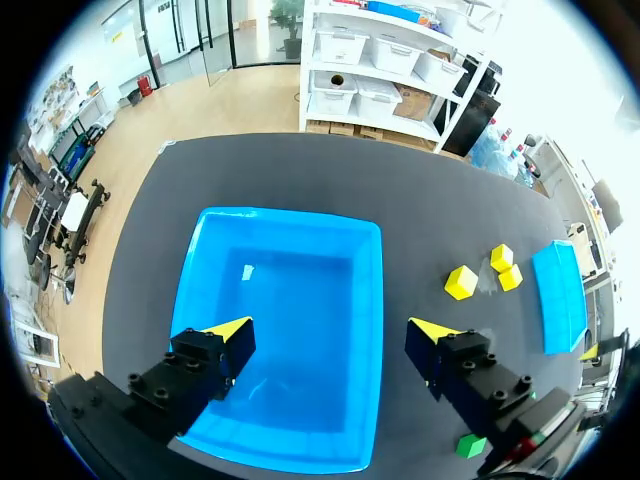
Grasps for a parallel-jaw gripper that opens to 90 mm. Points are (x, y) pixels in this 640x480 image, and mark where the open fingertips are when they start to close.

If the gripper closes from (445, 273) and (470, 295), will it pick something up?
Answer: Yes

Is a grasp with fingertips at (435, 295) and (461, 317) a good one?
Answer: No

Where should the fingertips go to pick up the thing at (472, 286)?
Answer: [[448, 302], [463, 265]]

